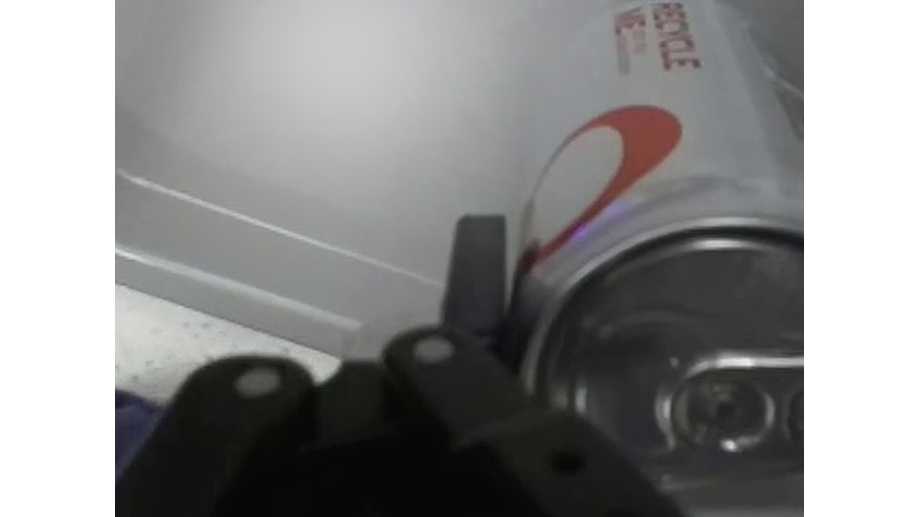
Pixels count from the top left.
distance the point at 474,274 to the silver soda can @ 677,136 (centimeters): 4
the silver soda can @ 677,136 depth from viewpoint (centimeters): 16
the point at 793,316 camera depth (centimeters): 15
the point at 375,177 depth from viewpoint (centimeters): 27
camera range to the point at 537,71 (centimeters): 25
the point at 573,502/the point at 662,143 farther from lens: point at 662,143
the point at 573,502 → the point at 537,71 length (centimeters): 17
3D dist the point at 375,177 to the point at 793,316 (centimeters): 14
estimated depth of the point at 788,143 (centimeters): 16
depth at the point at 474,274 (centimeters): 15
